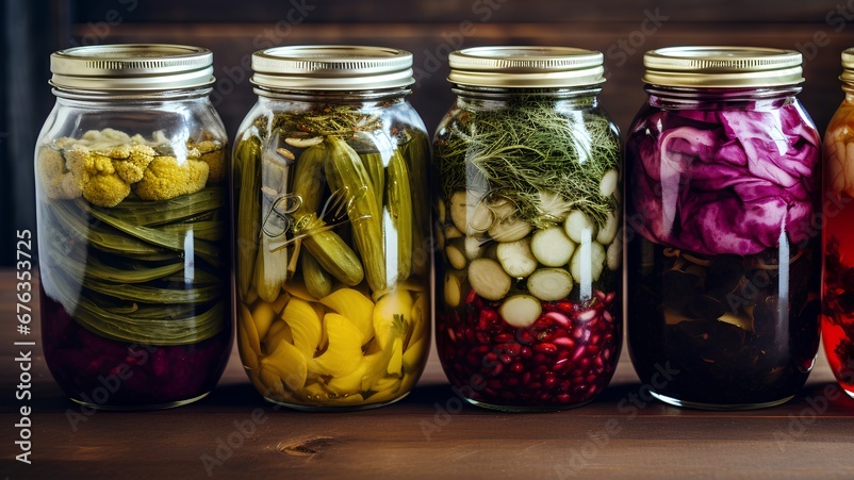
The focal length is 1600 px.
Operator: how far away is the jar with dill at pixel 526,229 from the camera in this shot
Roughly is fine.
Robot: 768 mm
Operator: What is the distance between the camera and the spot at 776,257? Roughly is fine.
Robot: 775 mm
Operator: Give me the range from the camera to the jar with purple cabbage at pixel 722,229. Roughly is fine.
Robot: 764 mm
Operator: I want to know how far the spot at 541,263 is from the camera. Roughly is fine.
Robot: 770 mm
Operator: Tell me the distance between the camera and the spot at 759,203. Roughly is fine.
Robot: 763 mm
